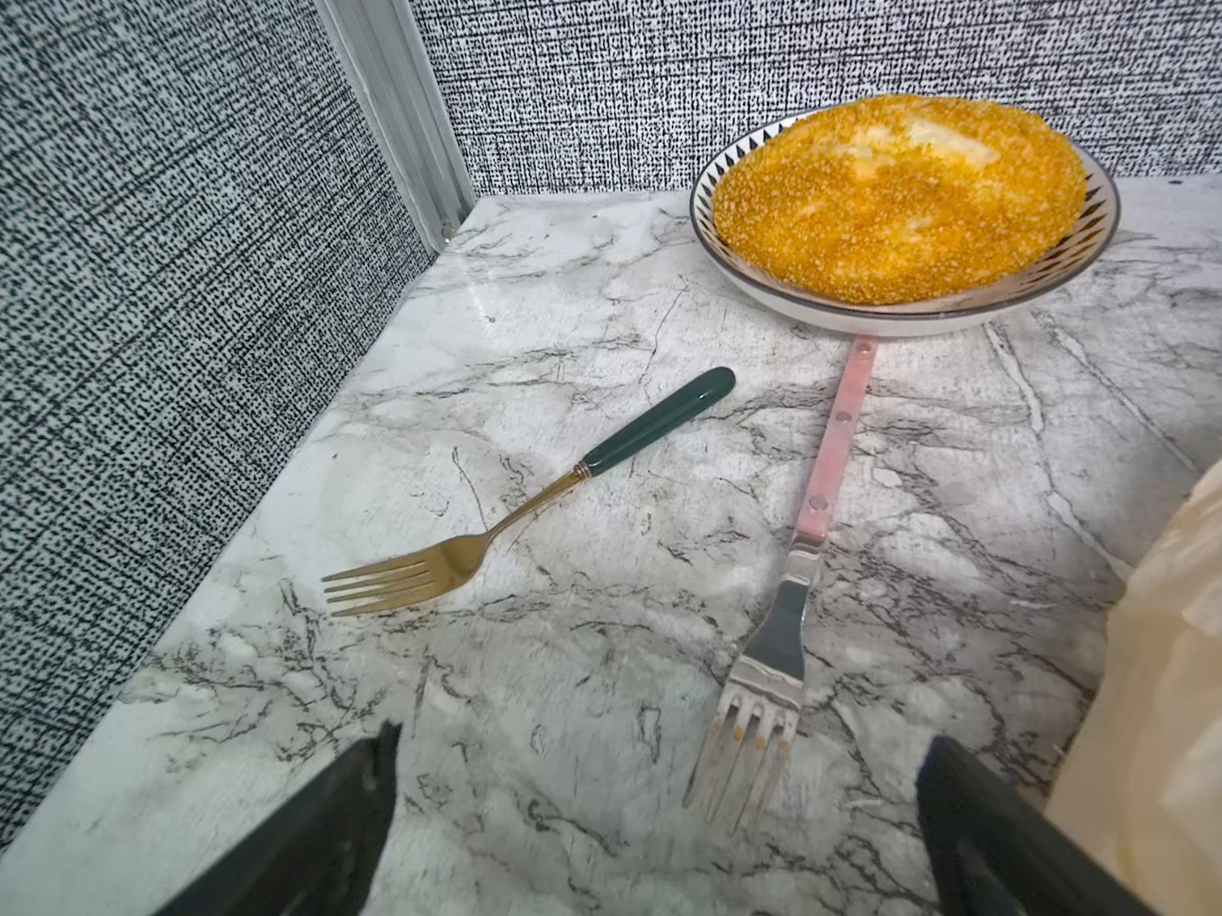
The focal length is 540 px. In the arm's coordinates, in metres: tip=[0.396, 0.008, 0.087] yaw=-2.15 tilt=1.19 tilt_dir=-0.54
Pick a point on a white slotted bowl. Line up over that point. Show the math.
White slotted bowl: at (795, 306)
Spot straight below the gripper: (673, 838)
Error right in the picture ≈ 0.065 m
Error up in the picture ≈ 0.180 m
Picture right, in the arm's axes = (cos(yaw), sin(yaw)) = (cos(-2.15), sin(-2.15)) = (-0.547, -0.837)
Picture up, in the arm's axes = (-sin(yaw), cos(yaw)) = (0.837, -0.547)
Move = error right × picture right + error up × picture up = 0.065 × (-0.547, -0.837) + 0.180 × (0.837, -0.547) = (0.115, -0.153) m
New position = tip + move = (0.396, 0.008) + (0.115, -0.153) = (0.511, -0.145) m
Length of the move = √(0.115² + (-0.153)²) = 0.191 m
Lined up to begin with (within 0.02 m)? 0.191 ≥ 0.02, so no
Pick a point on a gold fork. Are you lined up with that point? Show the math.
Gold fork: at (412, 578)
Spot straight below the gripper: (673, 838)
Error right in the picture ≈ -0.101 m
Error up in the picture ≈ 0.083 m
Picture right, in the arm's axes = (cos(yaw), sin(yaw)) = (cos(-2.15), sin(-2.15)) = (-0.547, -0.837)
Picture up, in the arm's axes = (-sin(yaw), cos(yaw)) = (0.837, -0.547)
Move = error right × picture right + error up × picture up = -0.101 × (-0.547, -0.837) + 0.083 × (0.837, -0.547) = (0.125, 0.039) m
New position = tip + move = (0.396, 0.008) + (0.125, 0.039) = (0.521, 0.047) m
Length of the move = √(0.125² + 0.039²) = 0.131 m
Lined up (within 0.02 m)? 0.131 ≥ 0.02, so no
